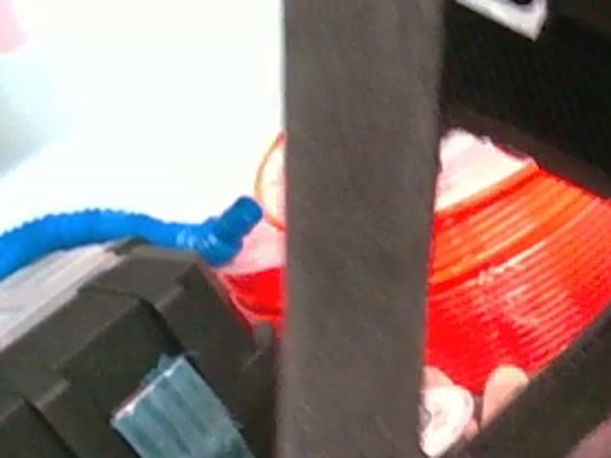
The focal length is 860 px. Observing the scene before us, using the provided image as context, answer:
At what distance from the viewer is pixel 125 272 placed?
1.379 ft

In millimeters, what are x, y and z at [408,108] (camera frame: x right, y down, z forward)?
(8, -9, 63)

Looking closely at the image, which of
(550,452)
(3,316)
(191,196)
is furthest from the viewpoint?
(191,196)

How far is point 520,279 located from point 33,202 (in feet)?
1.079

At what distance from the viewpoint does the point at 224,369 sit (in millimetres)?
418

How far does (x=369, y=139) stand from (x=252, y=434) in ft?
1.248

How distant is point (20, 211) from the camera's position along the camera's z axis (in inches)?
23.71

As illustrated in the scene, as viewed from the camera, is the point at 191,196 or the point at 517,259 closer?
the point at 517,259

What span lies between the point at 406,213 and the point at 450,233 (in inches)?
16.36

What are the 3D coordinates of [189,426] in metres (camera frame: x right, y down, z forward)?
(-0.053, 0.091, 0.400)

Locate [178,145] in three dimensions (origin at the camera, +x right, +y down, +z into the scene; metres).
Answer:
(-0.094, -0.061, 0.690)

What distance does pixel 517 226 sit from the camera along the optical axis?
47.5cm

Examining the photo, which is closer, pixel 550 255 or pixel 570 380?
pixel 570 380

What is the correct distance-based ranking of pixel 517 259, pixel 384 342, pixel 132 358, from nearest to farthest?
pixel 384 342 → pixel 132 358 → pixel 517 259

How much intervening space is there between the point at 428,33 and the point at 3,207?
570 mm

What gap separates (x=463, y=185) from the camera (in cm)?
49.3

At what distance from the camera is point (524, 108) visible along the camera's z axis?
0.117 meters

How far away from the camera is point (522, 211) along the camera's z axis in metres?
0.475

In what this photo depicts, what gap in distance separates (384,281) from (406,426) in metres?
0.012

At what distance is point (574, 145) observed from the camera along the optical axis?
115 millimetres

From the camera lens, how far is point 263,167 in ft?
2.333

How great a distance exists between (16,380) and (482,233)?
0.814ft

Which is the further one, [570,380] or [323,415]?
[570,380]
